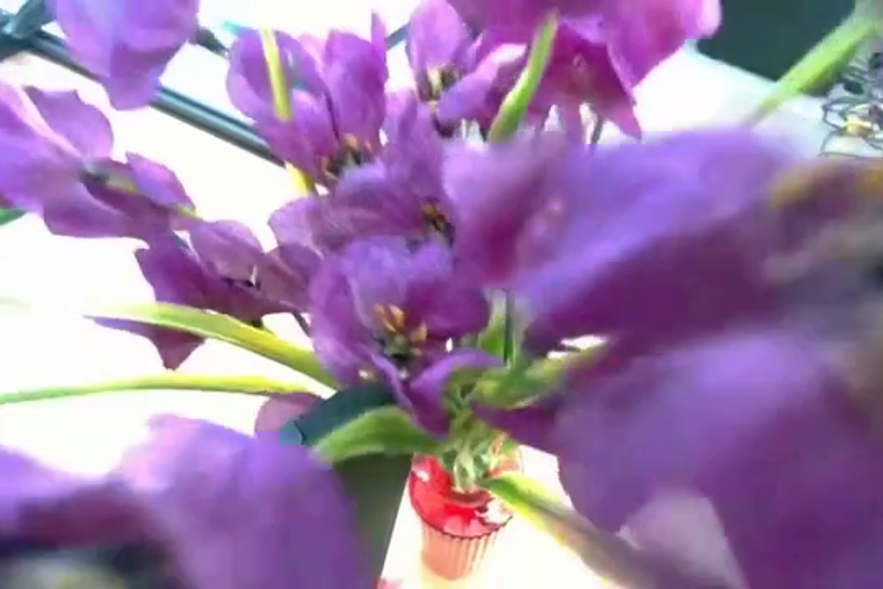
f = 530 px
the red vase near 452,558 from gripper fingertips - 198 millimetres
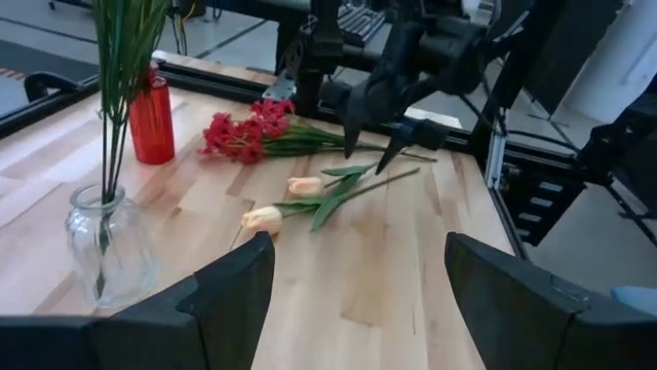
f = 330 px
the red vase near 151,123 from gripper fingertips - 429 millimetres
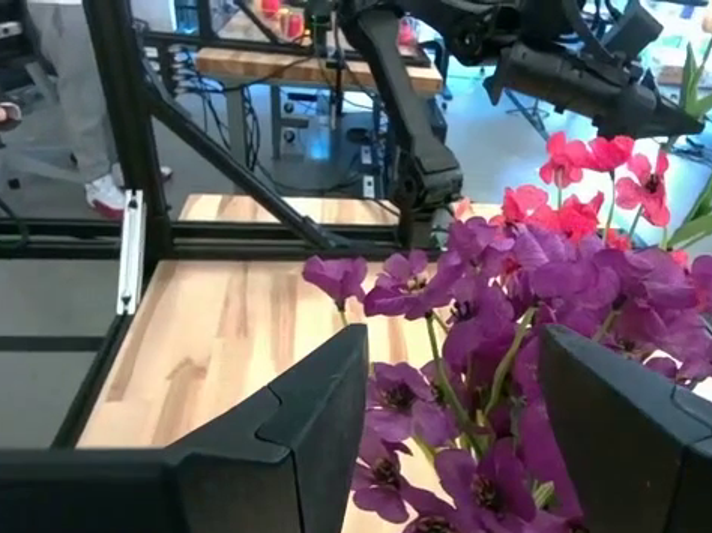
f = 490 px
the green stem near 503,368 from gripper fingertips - 47 millimetres
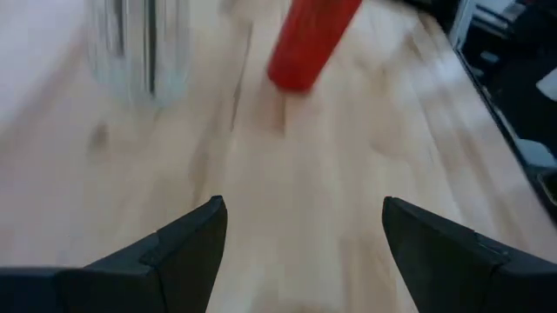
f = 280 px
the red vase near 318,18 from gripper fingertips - 177 millimetres
